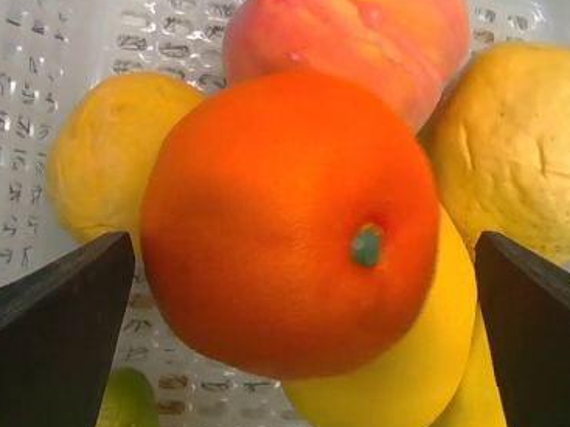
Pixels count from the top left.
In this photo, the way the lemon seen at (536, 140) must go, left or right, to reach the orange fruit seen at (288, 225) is left.
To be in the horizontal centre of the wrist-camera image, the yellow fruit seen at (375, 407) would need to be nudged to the left.
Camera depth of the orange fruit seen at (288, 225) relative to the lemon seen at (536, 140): closer.
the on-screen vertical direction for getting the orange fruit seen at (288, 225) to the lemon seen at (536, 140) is up
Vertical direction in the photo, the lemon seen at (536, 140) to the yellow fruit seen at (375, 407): down.
